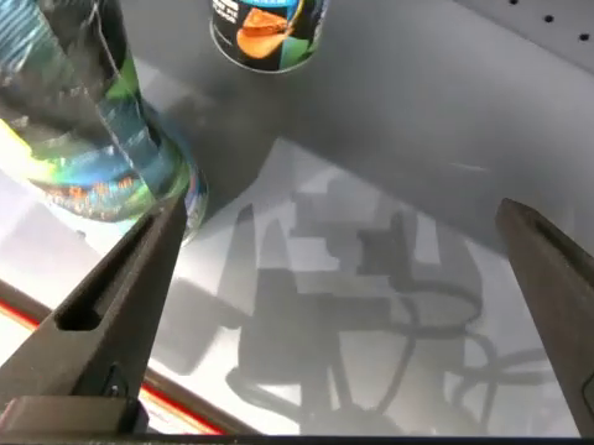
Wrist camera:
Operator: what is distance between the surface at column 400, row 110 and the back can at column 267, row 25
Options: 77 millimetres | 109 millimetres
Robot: 109 millimetres
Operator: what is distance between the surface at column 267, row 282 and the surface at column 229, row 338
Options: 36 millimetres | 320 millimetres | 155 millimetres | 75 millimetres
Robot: 36 millimetres
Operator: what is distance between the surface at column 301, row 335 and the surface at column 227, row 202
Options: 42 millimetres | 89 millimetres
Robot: 89 millimetres
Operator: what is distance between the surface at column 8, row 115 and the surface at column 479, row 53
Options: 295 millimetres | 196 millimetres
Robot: 295 millimetres
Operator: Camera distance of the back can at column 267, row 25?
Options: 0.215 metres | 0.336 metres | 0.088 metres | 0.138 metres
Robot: 0.215 metres
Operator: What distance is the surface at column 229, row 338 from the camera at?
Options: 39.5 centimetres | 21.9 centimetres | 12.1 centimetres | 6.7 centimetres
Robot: 21.9 centimetres
